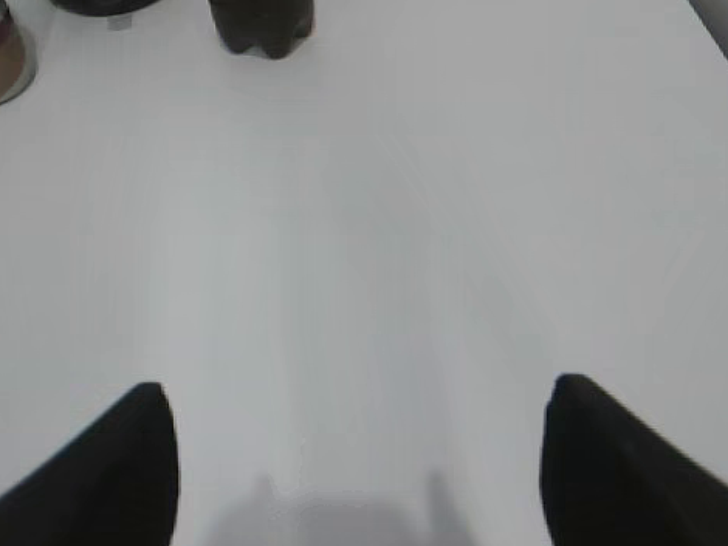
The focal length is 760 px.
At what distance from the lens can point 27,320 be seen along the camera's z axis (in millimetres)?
338

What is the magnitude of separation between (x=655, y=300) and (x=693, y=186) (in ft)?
0.240

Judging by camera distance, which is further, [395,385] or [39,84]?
[39,84]

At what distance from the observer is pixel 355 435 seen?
297 mm

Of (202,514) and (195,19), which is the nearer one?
(202,514)

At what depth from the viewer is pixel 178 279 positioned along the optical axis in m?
0.347

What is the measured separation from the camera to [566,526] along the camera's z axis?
4.32 inches

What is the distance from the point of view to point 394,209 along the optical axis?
1.200ft

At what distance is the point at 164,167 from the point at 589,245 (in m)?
0.213

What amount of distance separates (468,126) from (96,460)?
334 millimetres

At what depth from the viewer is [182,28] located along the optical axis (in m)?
0.460

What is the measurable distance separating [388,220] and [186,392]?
0.123 metres

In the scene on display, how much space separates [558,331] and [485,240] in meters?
0.057

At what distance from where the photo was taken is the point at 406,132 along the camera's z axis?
0.398 meters

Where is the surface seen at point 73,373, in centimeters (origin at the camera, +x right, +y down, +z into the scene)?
(-12.1, 4.2, 32.0)

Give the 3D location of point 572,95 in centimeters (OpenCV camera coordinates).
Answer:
(11.2, -9.6, 41.0)

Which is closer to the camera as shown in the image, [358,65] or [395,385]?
[395,385]

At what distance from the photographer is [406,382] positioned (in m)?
0.310

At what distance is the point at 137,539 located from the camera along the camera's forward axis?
102 mm

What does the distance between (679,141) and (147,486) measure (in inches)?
13.76

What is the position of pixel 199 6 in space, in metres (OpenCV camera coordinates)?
(-0.101, -0.164, 0.473)
